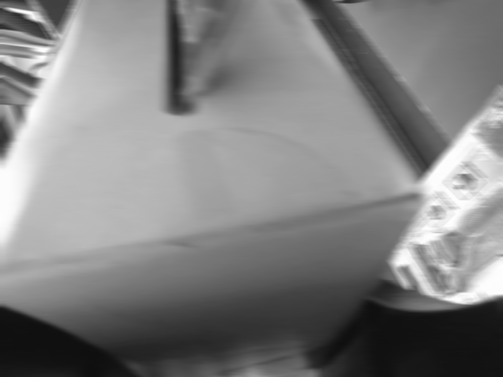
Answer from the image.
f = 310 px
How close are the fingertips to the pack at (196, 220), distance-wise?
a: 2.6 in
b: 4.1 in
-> b
